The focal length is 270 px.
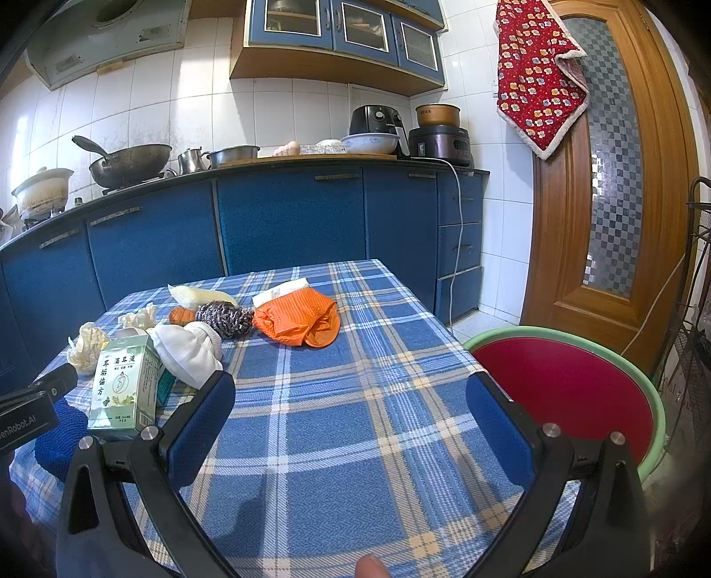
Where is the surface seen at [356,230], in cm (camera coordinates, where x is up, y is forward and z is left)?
(20.9, 88.3, -1.2)

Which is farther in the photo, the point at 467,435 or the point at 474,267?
the point at 474,267

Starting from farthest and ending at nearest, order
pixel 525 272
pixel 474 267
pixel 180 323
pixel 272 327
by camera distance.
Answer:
1. pixel 474 267
2. pixel 525 272
3. pixel 180 323
4. pixel 272 327

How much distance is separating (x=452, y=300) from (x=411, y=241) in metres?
0.442

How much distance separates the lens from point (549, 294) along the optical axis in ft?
3.377

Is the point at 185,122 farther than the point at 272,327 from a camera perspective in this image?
Yes

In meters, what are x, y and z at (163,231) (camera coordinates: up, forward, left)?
(0.159, 0.561, 0.480)

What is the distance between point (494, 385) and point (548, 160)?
1250 mm

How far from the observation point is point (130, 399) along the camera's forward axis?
5.28 inches

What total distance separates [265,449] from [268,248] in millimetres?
661

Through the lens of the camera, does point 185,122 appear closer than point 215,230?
No

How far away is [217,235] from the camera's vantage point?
649 mm

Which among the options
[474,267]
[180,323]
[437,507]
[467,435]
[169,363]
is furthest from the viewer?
[474,267]

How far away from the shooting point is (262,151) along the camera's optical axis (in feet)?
3.563

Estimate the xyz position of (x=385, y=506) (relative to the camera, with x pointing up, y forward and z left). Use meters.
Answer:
(-0.105, 0.105, -0.016)

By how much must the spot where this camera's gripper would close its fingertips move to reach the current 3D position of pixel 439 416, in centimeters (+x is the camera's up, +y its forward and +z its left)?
(-4.3, 2.9, -5.6)

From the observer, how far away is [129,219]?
1.630ft

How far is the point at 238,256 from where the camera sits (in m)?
0.696

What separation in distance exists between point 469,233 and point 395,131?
61.2 cm

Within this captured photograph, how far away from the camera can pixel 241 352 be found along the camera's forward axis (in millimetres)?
251

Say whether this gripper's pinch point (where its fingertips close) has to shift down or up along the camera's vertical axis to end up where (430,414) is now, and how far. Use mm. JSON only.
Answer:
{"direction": "down", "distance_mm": 42}

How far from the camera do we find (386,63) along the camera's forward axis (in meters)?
0.940

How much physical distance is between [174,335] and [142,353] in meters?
0.033

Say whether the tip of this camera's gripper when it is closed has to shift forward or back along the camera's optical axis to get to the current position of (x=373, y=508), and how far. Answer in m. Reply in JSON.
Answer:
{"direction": "back", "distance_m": 0.025}

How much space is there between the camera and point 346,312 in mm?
320

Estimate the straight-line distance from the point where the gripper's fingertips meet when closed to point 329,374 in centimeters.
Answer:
9.2

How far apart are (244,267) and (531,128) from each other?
3.918 ft
